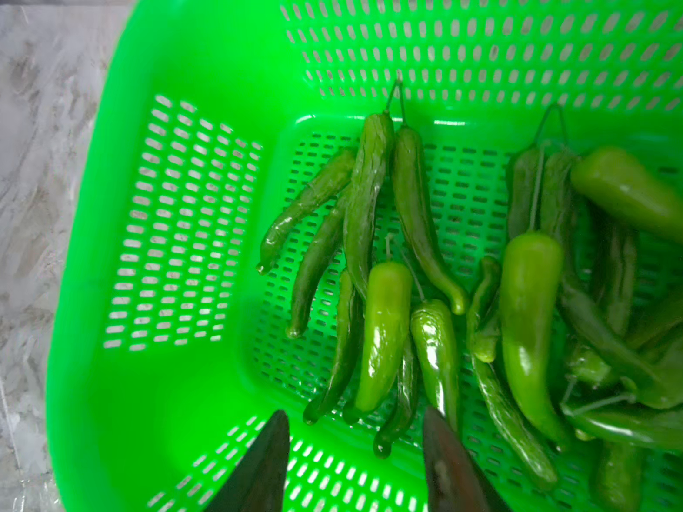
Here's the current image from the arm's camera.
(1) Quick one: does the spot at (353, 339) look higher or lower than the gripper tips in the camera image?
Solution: higher
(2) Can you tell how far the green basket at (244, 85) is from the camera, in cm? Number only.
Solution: 17.1
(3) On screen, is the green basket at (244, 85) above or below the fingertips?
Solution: above
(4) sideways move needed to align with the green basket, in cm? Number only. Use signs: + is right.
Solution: -6.7
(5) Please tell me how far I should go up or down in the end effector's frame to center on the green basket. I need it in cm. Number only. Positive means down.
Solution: -9.6
